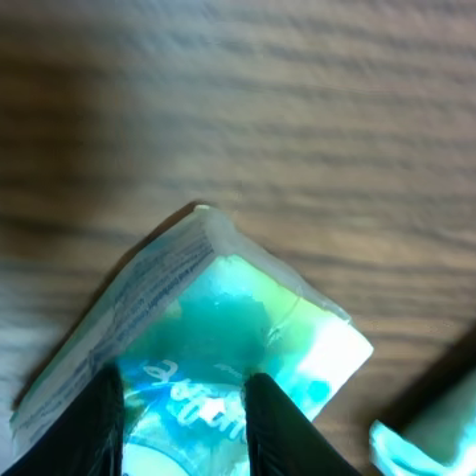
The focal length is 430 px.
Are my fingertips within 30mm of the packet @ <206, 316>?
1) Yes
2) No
1) Yes
